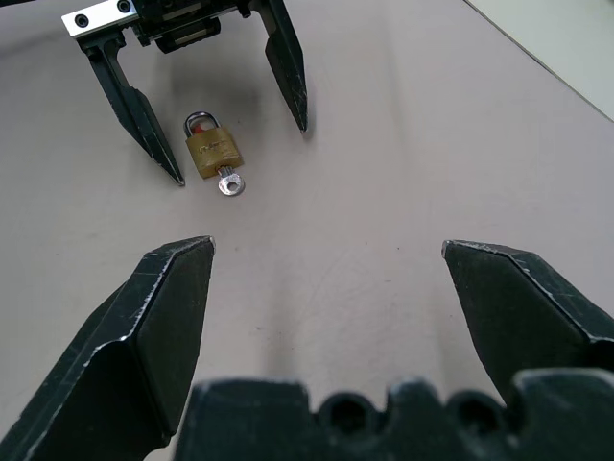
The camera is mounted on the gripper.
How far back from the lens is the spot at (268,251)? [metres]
Around 0.187 m
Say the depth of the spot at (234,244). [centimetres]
Around 18.9 cm
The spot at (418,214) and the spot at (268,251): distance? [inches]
Around 3.1 in
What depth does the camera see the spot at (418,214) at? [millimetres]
Around 196 mm
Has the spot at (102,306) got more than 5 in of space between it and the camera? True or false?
False
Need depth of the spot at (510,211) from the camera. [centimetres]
Around 19.6 cm
